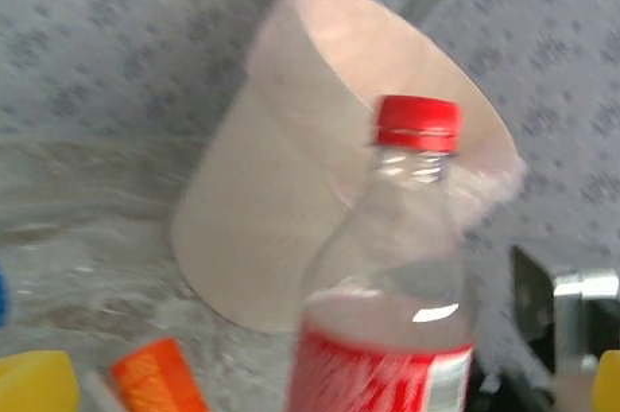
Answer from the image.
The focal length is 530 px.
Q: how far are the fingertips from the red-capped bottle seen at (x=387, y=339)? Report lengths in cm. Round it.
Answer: 8
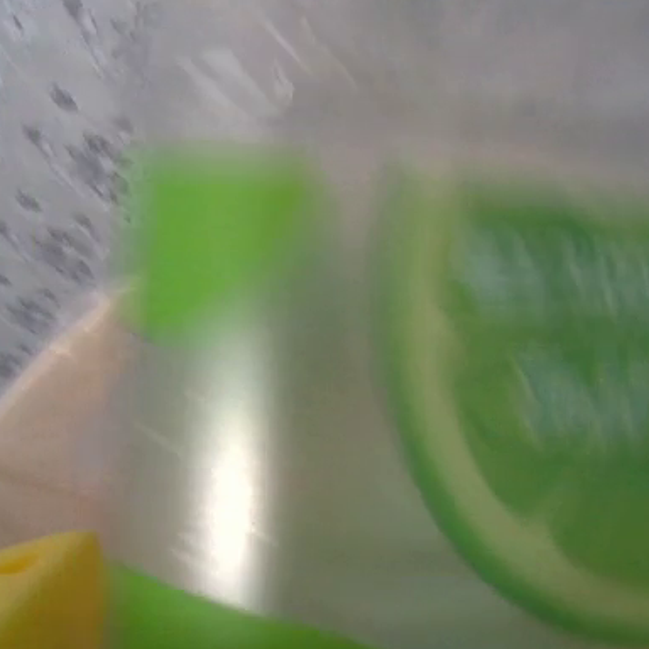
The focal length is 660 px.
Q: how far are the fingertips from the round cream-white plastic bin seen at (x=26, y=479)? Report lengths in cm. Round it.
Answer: 14
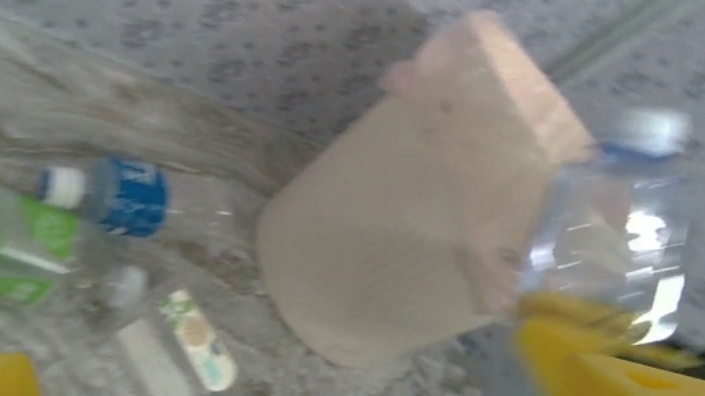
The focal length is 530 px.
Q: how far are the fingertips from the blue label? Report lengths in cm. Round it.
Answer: 34
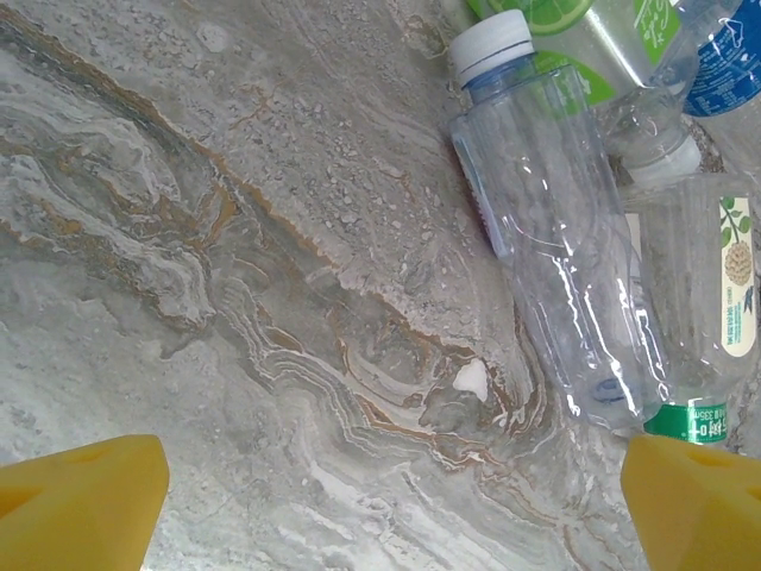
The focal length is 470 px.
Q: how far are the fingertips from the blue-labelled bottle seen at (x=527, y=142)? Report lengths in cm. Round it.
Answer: 14
